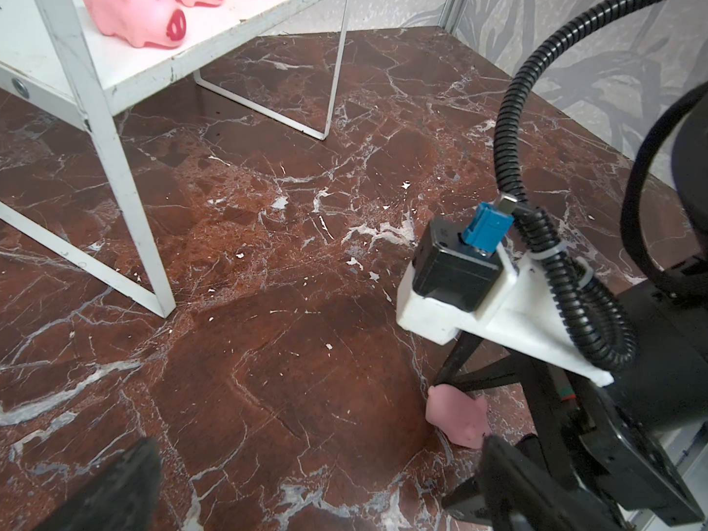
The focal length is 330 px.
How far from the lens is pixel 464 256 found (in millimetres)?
141

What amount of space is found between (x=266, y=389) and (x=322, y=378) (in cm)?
4.3

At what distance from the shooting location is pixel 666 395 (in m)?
0.151

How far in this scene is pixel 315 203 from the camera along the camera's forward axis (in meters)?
0.357

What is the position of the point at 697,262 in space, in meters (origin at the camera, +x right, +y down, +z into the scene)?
(0.144, -0.001, 0.156)

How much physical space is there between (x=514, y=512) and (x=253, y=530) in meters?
0.169

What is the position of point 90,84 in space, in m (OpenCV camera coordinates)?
(-0.104, -0.067, 0.120)

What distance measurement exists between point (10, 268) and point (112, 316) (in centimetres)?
9.6

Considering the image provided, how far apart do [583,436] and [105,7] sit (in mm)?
271

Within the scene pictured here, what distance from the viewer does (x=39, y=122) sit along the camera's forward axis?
1.088ft

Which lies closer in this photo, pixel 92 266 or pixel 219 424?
pixel 219 424

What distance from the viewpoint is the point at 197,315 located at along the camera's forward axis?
0.827 feet

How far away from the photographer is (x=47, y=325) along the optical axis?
0.720 ft

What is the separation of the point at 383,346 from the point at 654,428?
0.526ft

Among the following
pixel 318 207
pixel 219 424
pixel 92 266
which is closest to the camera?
pixel 219 424

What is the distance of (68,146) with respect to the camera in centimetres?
32.2

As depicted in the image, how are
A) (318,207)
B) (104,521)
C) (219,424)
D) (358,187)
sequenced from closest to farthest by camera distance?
(104,521) → (219,424) → (318,207) → (358,187)

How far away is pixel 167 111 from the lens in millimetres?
390

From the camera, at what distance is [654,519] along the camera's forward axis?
25.2 cm

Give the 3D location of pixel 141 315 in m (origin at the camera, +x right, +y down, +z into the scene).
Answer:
(-0.168, 0.037, 0.241)

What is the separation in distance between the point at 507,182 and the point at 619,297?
0.083m

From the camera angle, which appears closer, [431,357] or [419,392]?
[419,392]

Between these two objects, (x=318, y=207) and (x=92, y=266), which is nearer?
(x=92, y=266)
